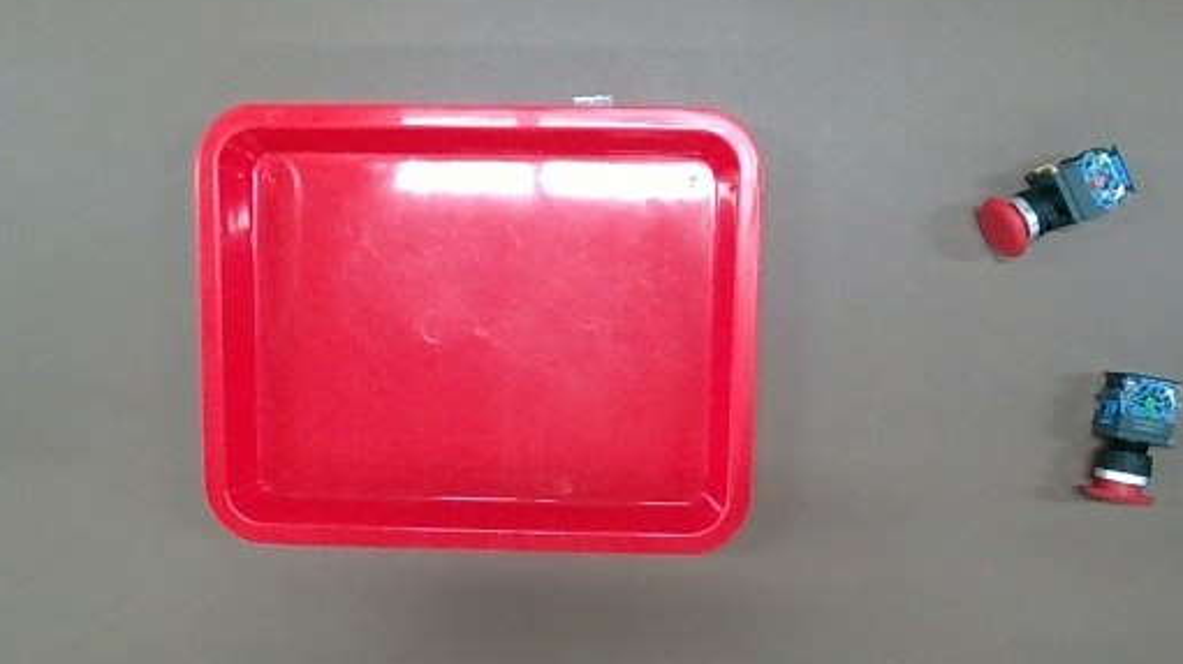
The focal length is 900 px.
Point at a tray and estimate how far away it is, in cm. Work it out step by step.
Pixel: (482, 313)
Edge pixels: (203, 325), (756, 331)
Span in pixels = √((756 - 203)² + (331 - 325)²) = 553 px
Actual span ≈ 33.3 cm
Distance = focal length × actual span / span in pixels = 900 × 33.3 / 553 = 54.2 cm
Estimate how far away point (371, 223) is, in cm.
56.2
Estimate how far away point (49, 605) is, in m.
0.605
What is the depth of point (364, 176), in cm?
55.8
